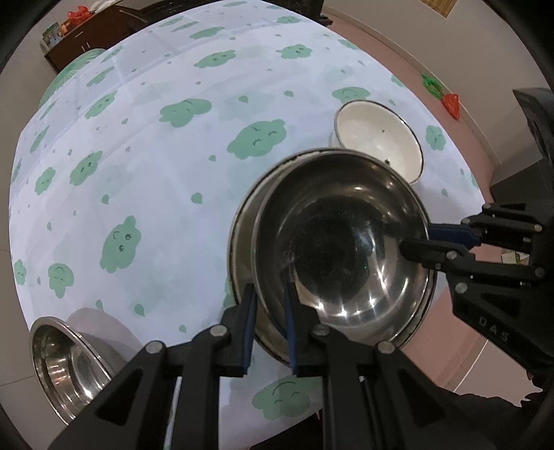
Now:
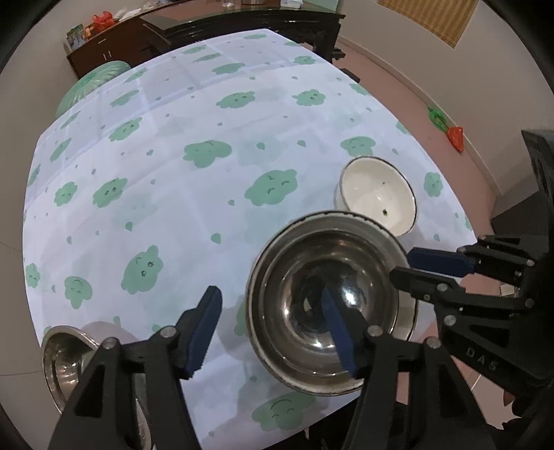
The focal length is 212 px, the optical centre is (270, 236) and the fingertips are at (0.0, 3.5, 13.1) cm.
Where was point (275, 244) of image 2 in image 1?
[263, 189]
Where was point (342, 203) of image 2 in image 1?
[339, 146]
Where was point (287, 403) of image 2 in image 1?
[292, 385]
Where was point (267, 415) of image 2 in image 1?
[269, 401]
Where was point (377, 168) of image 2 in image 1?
[375, 113]
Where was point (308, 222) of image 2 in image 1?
[301, 161]
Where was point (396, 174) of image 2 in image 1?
[396, 119]
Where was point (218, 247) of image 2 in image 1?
[199, 208]
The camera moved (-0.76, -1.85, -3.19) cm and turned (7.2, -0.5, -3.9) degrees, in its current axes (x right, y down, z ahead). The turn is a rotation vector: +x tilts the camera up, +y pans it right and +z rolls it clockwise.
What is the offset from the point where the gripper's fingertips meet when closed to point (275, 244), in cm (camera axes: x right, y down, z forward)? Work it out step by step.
Same point in image 1: (263, 189)
Lens distortion: small
Corrected for the turn = (263, 189) rotated by (-7.2, 0.5, 3.9) degrees = (267, 216)
Parallax in y = 216 - 244 = -28 px
Pixels from centre = 216 - 236 = -20 px
Depth = (focal length · move down - pixels from centre · move ahead) / parallax = (212 · (-1.85) - (-20) · (-3.19)) / (-28) = (-392.2 - 63.8) / (-28) = -456 / (-28) = 16.3 cm
Right of the camera = (x - centre x) · depth / focal length = (275 - 270) · 16.3 / 212 = 0.4 cm
Down from the camera = (y - centre y) · depth / focal length = (244 - 236) · 16.3 / 212 = 0.6 cm
Offset = (right, down, depth) - fingertips = (0.4, 0.6, 16.3) - (0.0, 3.5, 13.1) = (0.4, -2.9, 3.2) cm
Would the fingertips close on that exact spot? no
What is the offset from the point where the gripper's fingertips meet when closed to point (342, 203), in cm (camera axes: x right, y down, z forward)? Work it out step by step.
Same point in image 1: (339, 146)
Lens distortion: too large to triangulate
Estimated depth ≈ 24.8 cm
Right of the camera ≈ 8.8 cm
Down from the camera ≈ -4.1 cm
Offset = (right, down, depth) - fingertips = (8.8, -4.1, 24.8) - (0.0, 3.5, 13.1) = (8.8, -7.6, 11.7) cm
Would the fingertips close on that exact spot? no
